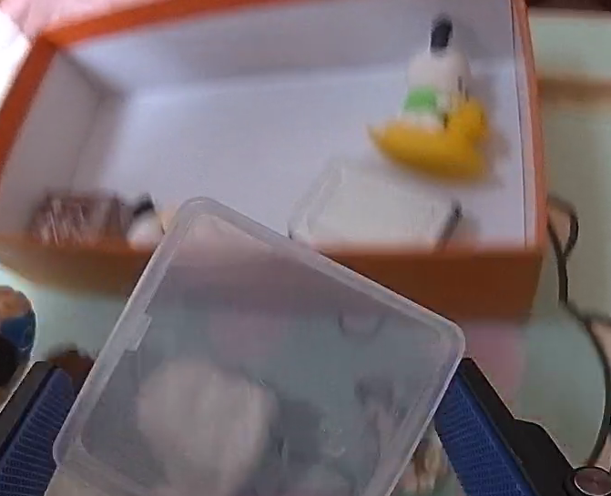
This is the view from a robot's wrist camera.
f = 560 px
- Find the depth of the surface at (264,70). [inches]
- 10.8 inches
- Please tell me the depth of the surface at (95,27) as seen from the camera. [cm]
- 26.1 centimetres
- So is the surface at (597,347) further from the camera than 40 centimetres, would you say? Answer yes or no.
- no
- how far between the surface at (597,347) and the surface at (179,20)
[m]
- 0.230 metres
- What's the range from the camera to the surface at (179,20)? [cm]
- 25.0 centimetres
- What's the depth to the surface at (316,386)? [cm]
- 10.4 centimetres
